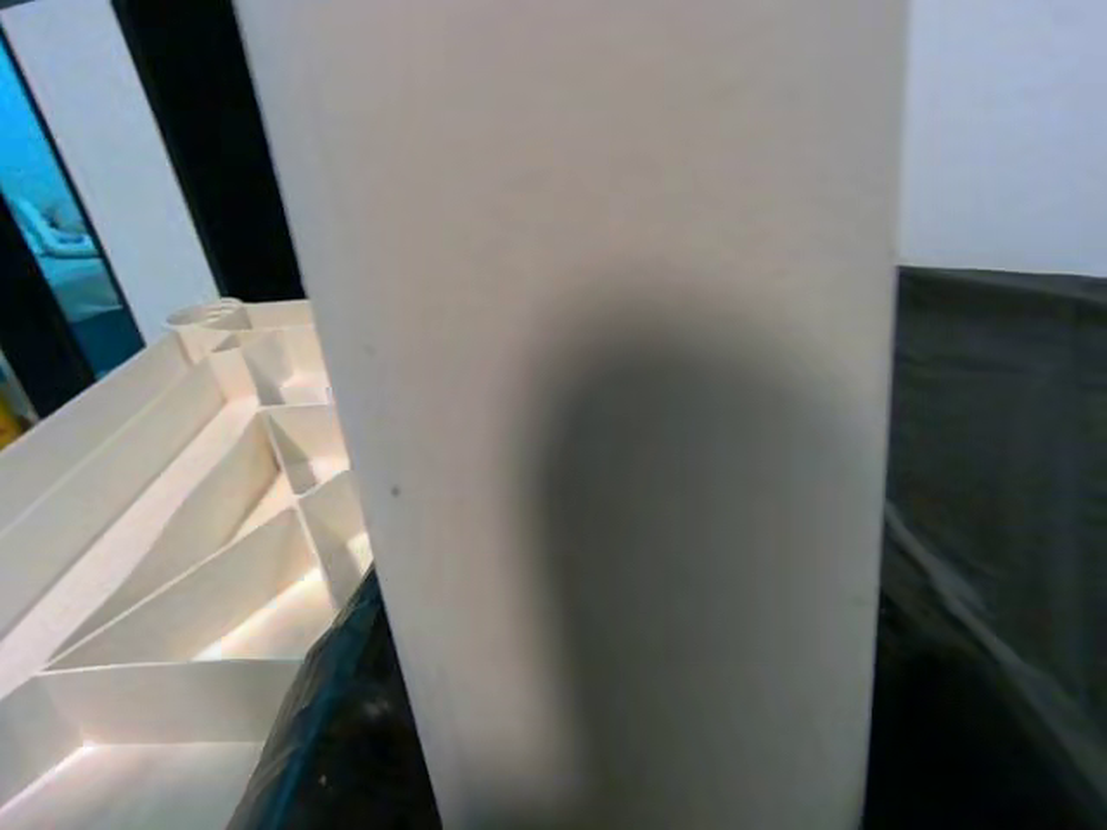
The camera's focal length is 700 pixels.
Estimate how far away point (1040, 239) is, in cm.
50.7
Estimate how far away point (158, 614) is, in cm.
23.8
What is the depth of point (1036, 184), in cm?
49.5
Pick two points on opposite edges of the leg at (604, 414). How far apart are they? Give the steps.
Actual size: about 4.5 cm
Edge pixels: (339, 414), (888, 414)
Apparent size = 888 - 339 = 549 px
